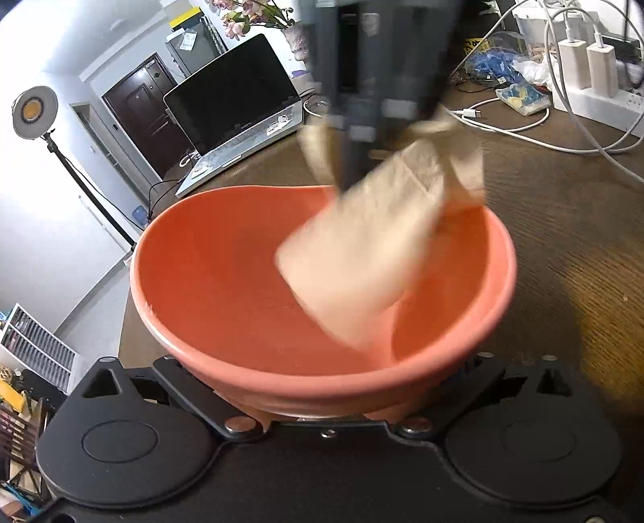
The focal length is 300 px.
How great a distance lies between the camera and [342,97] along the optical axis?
0.349 feet

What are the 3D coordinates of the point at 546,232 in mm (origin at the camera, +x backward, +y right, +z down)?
(-163, 146, -22)

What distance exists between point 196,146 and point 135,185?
3.292 m

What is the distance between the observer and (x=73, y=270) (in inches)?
95.86

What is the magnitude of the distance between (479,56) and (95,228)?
3347mm

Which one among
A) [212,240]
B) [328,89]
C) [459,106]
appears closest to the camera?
[328,89]

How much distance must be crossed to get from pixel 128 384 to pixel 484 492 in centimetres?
8.8

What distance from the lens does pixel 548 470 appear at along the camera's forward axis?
0.035 meters

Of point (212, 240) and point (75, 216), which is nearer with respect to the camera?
point (212, 240)

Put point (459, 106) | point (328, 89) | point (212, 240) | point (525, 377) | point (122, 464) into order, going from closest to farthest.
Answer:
point (122, 464)
point (525, 377)
point (328, 89)
point (212, 240)
point (459, 106)

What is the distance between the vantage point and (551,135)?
0.724ft

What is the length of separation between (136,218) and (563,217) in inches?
134.80

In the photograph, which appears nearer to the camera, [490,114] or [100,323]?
[490,114]

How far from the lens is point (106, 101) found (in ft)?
9.147

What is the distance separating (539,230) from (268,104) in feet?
2.294

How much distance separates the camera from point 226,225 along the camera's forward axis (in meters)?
0.148

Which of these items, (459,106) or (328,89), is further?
(459,106)

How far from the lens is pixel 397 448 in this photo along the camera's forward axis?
5.2cm

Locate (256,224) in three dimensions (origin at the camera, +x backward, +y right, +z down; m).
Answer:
(-0.158, -0.039, -0.022)

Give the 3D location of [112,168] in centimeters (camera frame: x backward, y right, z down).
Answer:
(-272.1, -253.2, -113.4)

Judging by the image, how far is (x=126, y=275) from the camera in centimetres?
250.9

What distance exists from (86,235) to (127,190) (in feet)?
2.564

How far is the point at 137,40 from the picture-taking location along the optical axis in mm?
2481
